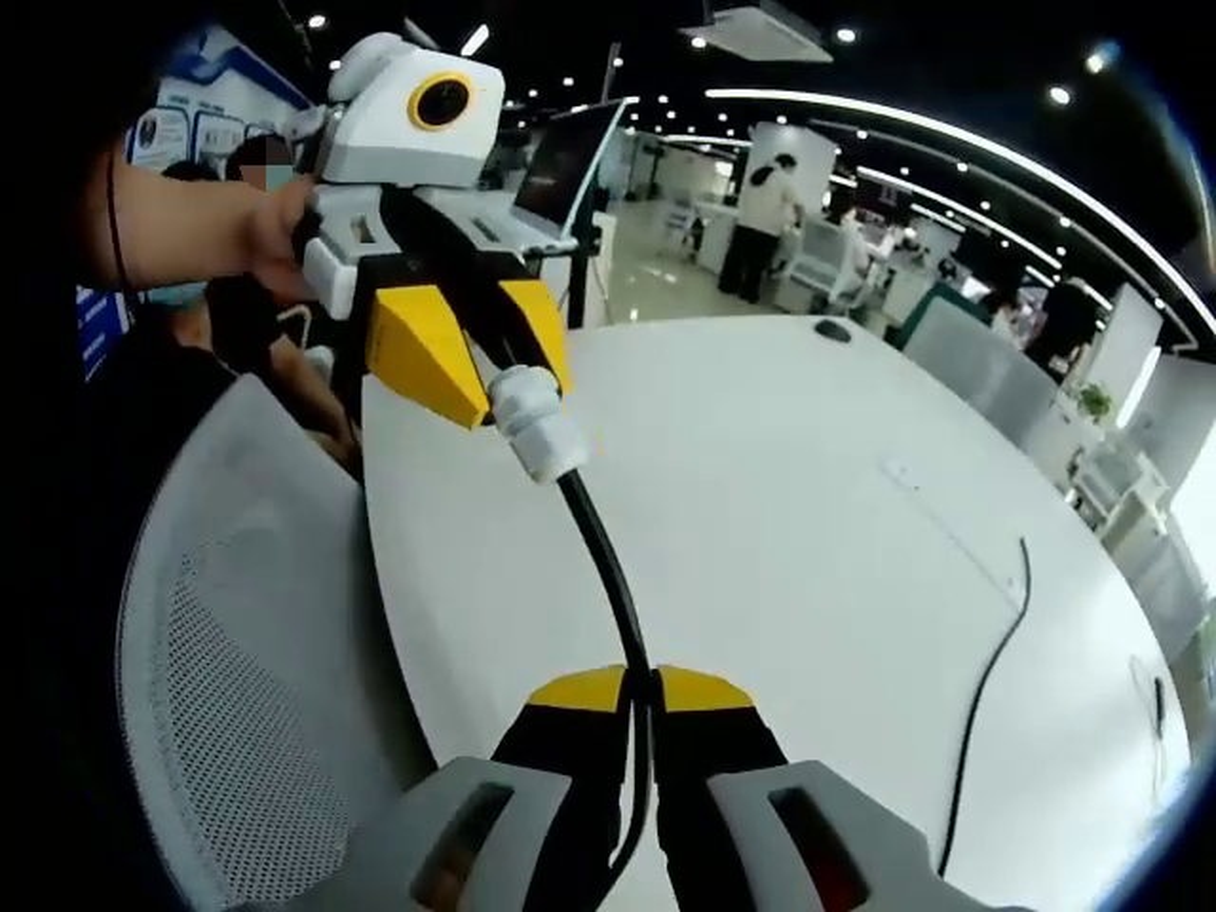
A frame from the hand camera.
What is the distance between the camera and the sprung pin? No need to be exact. I can't find the sprung pin in this picture.
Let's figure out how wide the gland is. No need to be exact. 2 centimetres
